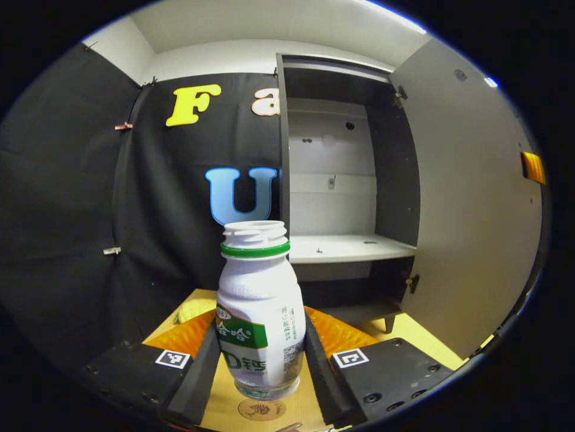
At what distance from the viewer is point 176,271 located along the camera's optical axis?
0.780 m

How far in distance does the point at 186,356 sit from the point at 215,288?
0.877 metres

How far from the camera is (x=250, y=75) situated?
2.674 ft

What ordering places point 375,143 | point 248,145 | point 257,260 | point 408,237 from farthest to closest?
point 248,145 → point 375,143 → point 408,237 → point 257,260

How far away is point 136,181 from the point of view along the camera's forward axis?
71.8cm

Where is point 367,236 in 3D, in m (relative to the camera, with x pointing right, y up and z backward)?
(0.301, -0.083, -0.670)

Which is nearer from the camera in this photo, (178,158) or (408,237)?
(408,237)

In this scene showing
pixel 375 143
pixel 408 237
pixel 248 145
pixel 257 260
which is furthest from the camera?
pixel 248 145

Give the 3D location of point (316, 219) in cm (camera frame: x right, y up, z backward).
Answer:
(10.8, -1.4, -70.3)

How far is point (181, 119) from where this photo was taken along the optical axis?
2.435ft

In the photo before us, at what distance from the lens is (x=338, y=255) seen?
408 millimetres

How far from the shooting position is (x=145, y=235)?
742 millimetres

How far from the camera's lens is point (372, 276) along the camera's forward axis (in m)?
0.656

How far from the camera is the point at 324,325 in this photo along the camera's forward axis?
10.8 cm

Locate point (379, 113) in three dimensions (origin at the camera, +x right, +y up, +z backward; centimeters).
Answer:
(36.4, 43.1, -57.0)

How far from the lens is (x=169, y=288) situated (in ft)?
2.568

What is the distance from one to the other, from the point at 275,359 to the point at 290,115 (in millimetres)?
795

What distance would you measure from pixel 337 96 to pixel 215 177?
655 millimetres

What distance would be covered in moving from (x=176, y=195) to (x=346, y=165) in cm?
74.4

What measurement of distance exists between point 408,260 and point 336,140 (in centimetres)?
54.3

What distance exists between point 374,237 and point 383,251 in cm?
20.4

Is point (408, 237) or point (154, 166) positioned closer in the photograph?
point (408, 237)
